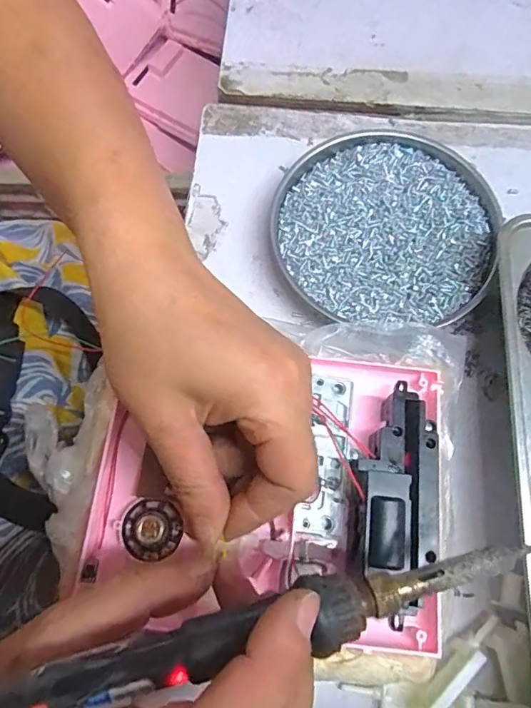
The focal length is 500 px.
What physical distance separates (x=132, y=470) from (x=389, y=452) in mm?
126

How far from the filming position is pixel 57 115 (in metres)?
0.226

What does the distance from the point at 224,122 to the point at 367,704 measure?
1.189 feet

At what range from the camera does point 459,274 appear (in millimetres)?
300

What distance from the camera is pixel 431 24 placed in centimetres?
37.0

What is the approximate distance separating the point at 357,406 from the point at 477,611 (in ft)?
0.400

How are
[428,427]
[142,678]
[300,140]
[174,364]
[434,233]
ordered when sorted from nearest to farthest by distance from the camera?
[142,678], [174,364], [428,427], [434,233], [300,140]

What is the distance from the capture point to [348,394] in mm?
256

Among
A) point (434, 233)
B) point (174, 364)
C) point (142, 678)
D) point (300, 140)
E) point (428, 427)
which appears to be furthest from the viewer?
point (300, 140)

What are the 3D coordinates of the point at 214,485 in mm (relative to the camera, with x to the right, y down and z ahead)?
(-20, 52, 199)

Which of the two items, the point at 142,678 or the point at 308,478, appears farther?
the point at 308,478

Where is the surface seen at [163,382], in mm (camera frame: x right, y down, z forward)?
(-38, 10, 185)

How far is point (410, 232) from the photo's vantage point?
1.037ft

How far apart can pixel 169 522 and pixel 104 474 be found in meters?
0.039

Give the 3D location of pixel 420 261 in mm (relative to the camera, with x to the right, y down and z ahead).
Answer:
(96, -57, 311)

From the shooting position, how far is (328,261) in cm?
30.8

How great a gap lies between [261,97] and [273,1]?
9.1 cm

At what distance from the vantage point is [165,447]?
0.635ft

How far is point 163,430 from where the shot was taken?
0.624ft

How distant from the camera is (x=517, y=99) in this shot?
35.1 centimetres

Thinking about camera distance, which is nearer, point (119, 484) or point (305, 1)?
point (119, 484)

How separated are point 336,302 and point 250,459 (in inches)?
4.64

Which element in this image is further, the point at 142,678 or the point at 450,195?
the point at 450,195
